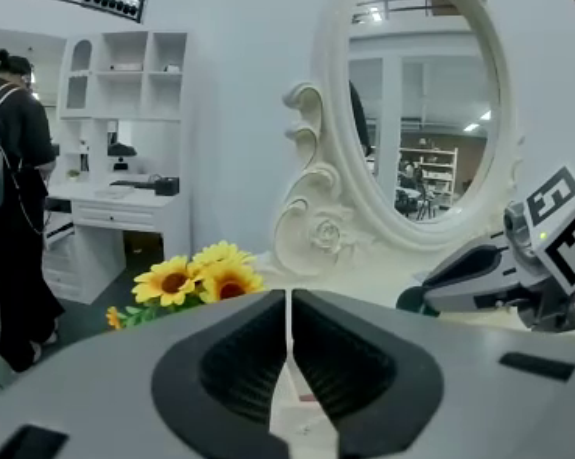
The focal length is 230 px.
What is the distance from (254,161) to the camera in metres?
1.482

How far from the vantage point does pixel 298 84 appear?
0.981 ft

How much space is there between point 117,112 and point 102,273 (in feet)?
3.817

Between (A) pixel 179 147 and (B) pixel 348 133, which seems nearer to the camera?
(B) pixel 348 133

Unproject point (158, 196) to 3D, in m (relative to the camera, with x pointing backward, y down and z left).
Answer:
(-1.361, -0.182, 0.813)

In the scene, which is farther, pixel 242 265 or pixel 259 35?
pixel 259 35

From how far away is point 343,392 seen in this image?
8.4cm

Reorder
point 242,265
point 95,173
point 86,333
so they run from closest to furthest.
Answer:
point 242,265 → point 86,333 → point 95,173

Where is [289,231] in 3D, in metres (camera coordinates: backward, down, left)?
(-0.375, 0.003, -0.002)

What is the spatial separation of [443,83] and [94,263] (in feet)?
12.470

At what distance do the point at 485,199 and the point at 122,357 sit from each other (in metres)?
0.651

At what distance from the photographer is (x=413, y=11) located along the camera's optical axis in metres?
1.913

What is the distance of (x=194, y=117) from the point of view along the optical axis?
4.978 feet

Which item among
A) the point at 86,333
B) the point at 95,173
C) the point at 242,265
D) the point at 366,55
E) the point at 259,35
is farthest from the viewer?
the point at 366,55

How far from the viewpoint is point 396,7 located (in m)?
1.987

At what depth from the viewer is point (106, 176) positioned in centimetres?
152.5

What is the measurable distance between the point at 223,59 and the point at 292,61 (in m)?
0.625

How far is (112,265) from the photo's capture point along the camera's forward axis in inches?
62.85

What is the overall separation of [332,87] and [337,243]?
0.246 metres

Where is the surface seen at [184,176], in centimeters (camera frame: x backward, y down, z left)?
(-155.6, -35.7, 73.2)

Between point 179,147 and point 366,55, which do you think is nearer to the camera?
point 179,147

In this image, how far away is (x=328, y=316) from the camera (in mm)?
89

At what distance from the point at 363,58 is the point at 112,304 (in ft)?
11.772
